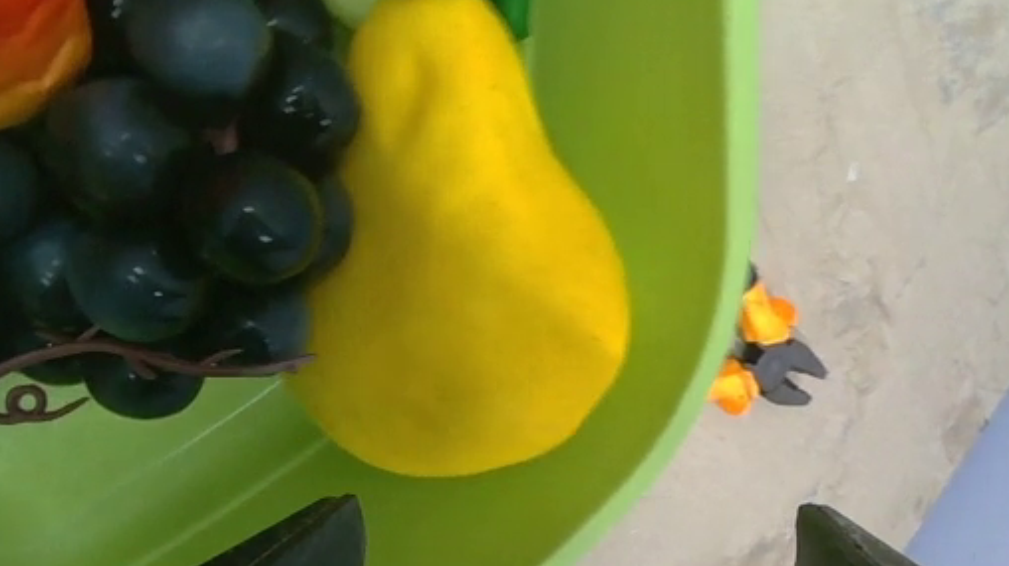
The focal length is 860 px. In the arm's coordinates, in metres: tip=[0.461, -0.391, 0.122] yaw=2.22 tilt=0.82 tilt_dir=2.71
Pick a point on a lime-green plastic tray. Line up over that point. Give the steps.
Lime-green plastic tray: at (84, 505)
Going straight down, the gripper lands at: (481, 451)
Error right in the picture: about -0.057 m
Error up in the picture: about -0.025 m
Picture right, in the arm's axes = (cos(yaw), sin(yaw)) = (cos(2.22), sin(2.22)) = (-0.605, 0.797)
Picture up, in the arm's axes = (-sin(yaw), cos(yaw)) = (-0.797, -0.605)
Move = error right * picture right + error up * picture up = -0.057 * (-0.605, 0.797) + (-0.025) * (-0.797, -0.605) = (0.054, -0.030) m
Target = tip + move = (0.461, -0.391) + (0.054, -0.030) = (0.515, -0.421) m
Length of the move = sqrt(0.054^2 + (-0.030)^2) = 0.062 m
Lined up to begin with (within 0.02 m)? 0.062 >= 0.02, so no
